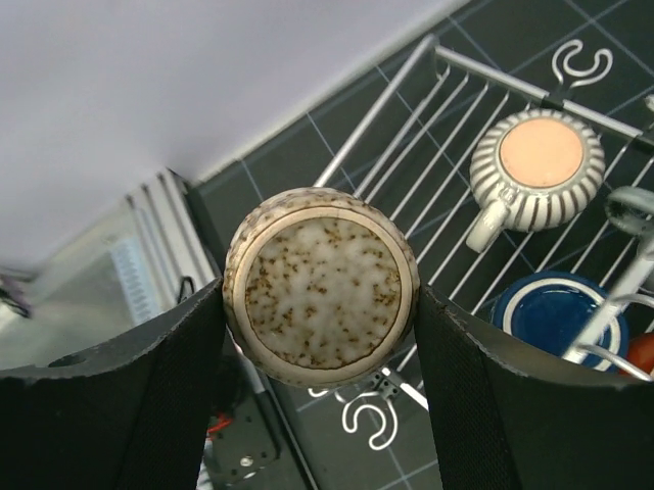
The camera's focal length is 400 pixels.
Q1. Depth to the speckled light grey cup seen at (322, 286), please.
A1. 13.0cm

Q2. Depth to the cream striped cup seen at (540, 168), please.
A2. 30.3cm

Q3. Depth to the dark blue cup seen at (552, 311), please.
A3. 27.1cm

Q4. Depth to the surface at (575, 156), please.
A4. 29.8cm

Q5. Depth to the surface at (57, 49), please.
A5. 38.4cm

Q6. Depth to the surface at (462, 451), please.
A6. 9.8cm

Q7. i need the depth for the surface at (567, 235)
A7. 39.8cm

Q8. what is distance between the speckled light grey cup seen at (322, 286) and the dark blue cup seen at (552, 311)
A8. 21.2cm

